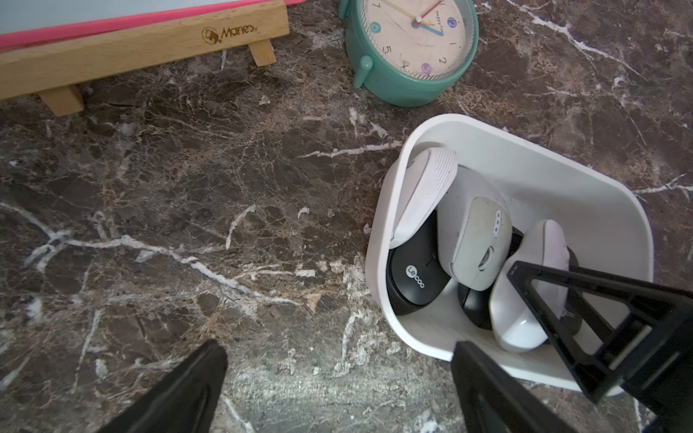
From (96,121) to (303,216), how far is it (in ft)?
0.580

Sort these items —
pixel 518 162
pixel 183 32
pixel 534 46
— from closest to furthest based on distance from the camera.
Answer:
1. pixel 183 32
2. pixel 518 162
3. pixel 534 46

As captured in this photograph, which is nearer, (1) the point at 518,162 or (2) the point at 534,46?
(1) the point at 518,162

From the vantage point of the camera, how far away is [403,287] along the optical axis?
19.4cm

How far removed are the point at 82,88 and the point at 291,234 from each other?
197mm

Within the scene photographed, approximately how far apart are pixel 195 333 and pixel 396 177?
189 millimetres

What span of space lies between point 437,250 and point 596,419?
0.865 feet

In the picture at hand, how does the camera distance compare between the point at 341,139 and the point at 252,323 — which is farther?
the point at 341,139

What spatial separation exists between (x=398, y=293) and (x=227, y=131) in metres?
0.193

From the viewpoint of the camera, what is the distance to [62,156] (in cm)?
18.4

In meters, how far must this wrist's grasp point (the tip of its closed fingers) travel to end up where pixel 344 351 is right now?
0.131

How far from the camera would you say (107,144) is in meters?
0.191

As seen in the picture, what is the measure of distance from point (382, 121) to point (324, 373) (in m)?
0.224

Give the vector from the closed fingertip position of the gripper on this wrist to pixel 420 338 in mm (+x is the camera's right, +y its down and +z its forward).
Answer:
(55, 28, 70)

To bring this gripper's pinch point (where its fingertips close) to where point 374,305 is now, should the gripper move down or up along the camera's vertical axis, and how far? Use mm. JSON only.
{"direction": "down", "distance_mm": 26}

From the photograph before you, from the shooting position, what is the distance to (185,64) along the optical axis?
0.688 ft

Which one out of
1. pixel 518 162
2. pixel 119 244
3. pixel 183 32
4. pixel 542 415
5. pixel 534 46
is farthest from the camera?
pixel 534 46

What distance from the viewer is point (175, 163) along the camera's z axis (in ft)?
0.655

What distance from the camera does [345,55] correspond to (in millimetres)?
242

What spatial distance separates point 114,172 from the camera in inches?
7.49

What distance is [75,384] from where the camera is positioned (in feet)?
0.561

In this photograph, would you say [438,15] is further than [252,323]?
Yes

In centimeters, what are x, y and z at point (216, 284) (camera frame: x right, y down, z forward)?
(-9.9, 5.1, 19.6)

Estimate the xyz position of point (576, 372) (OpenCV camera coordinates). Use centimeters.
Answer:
(14.3, 8.7, 14.5)

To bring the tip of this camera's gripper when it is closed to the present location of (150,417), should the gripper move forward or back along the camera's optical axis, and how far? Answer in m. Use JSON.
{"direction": "back", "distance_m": 0.035}

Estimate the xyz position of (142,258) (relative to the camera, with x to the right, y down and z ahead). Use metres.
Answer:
(-0.152, 0.031, 0.188)

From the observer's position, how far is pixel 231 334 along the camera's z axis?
19.5cm
